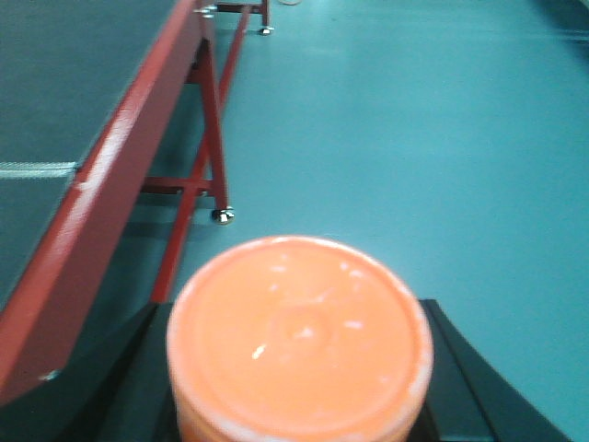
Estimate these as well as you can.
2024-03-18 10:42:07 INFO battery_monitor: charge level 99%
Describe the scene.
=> A round, shiny orange object is close to the camera at the bottom of the view, with dark gripper parts on both sides of it. Behind it is a smooth blue-green floor, and on the left stands a red metal frame with a dark belt-like surface on top.
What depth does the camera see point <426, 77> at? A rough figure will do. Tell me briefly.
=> The camera is separated from point <426, 77> by 7 feet.
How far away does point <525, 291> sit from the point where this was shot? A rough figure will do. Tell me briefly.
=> In camera coordinates, point <525, 291> has a depth of 4 feet.
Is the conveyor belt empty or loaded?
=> The part of the belt in view is empty.
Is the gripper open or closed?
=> Closed around an orange object
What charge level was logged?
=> 99%
